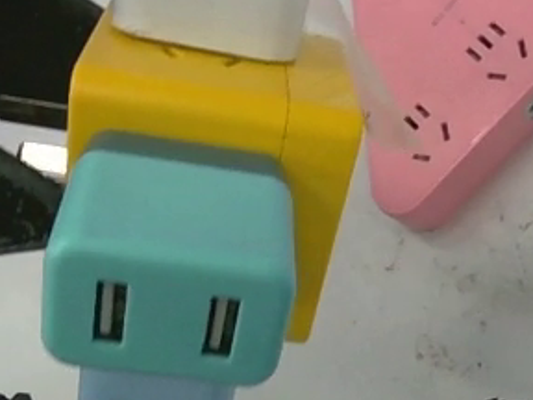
To tow the light blue plug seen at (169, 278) closer to the centre of the photo, which side of it should the rope be tied to, left or right?
right
If this photo were mirrored left to right, would the light blue plug end up on the right half?
yes
